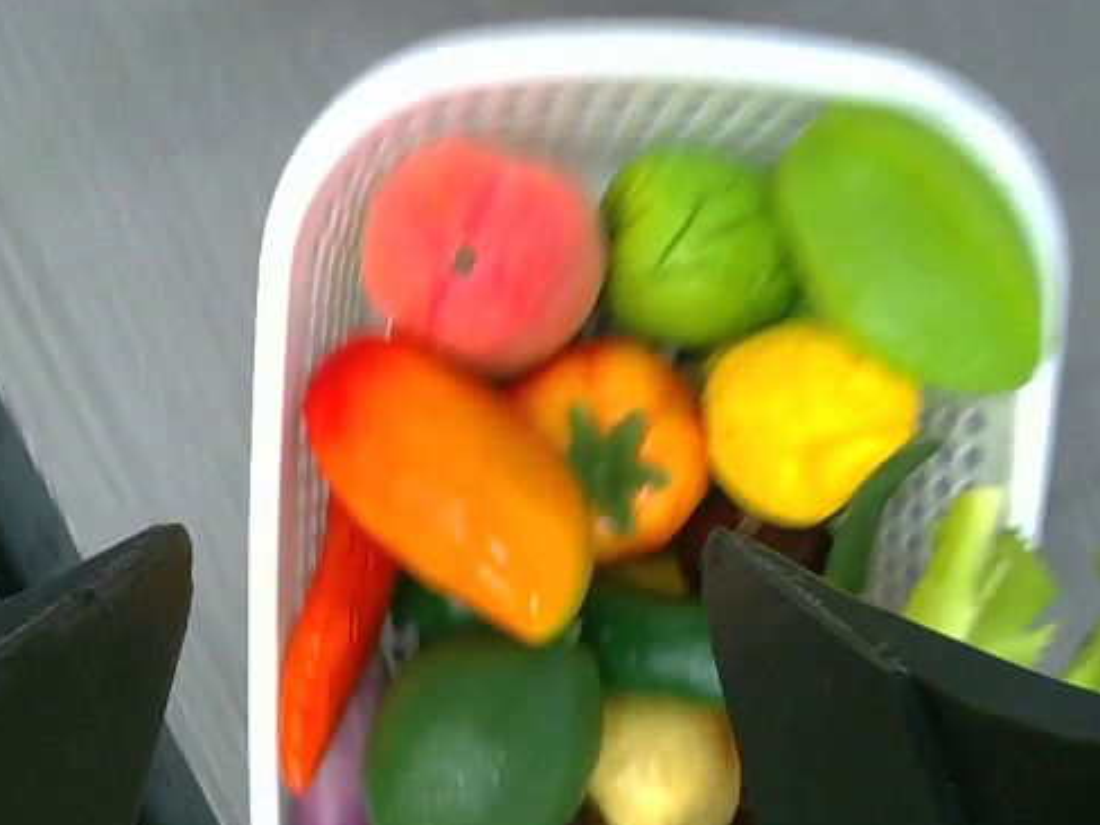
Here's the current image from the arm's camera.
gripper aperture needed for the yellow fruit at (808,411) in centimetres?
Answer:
5.7
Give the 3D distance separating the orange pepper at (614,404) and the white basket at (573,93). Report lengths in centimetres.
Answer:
9.6
